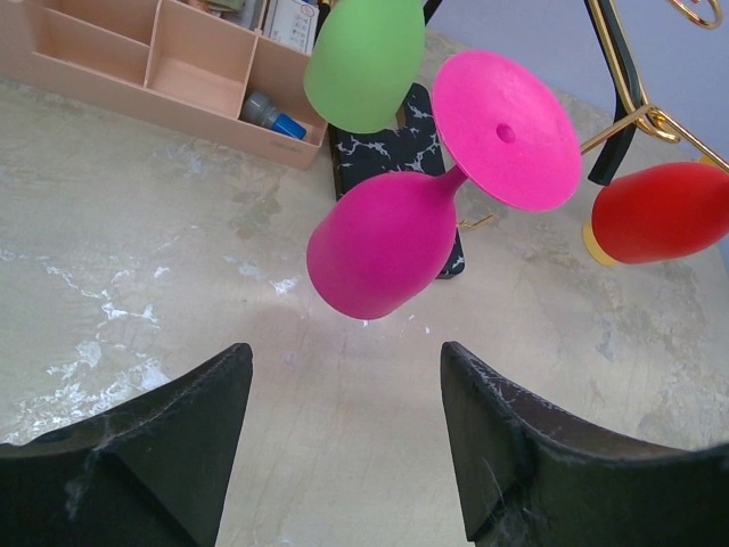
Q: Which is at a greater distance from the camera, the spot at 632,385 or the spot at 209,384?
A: spot at 632,385
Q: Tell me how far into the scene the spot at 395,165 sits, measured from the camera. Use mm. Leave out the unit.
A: 505
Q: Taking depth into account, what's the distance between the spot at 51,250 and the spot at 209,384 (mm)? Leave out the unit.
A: 325
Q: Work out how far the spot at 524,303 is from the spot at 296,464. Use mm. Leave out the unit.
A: 329
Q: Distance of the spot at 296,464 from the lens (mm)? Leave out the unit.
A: 368
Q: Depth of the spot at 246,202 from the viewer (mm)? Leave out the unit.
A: 432
